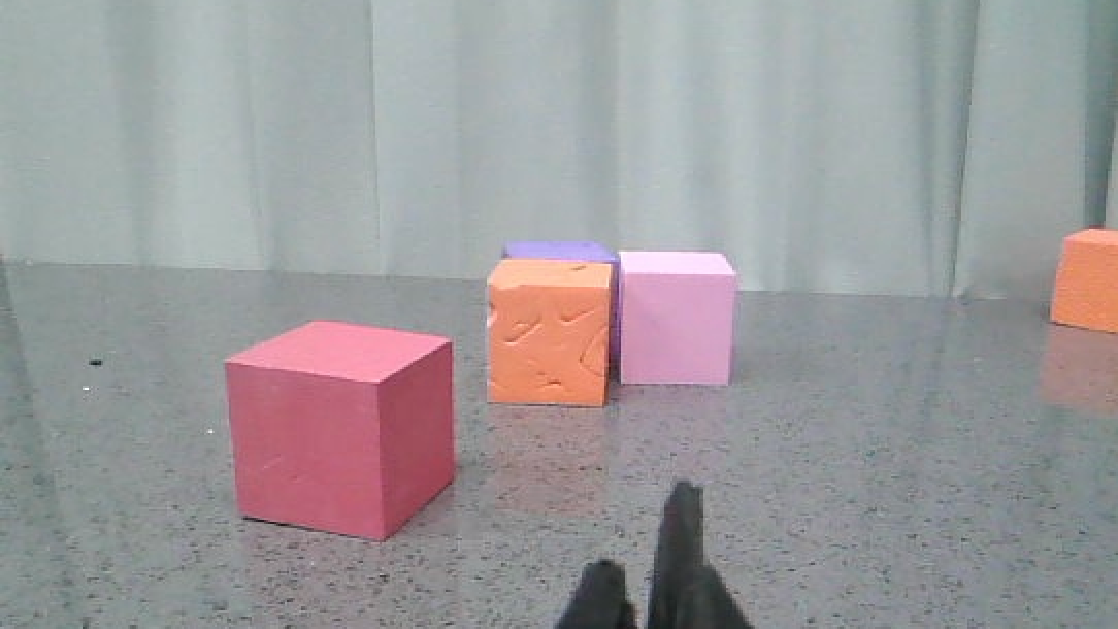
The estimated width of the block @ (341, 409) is 0.080m.
